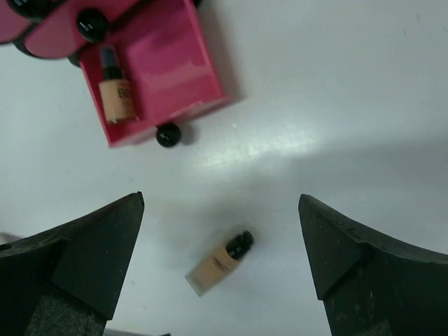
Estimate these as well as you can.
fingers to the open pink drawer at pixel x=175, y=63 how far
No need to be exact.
10in
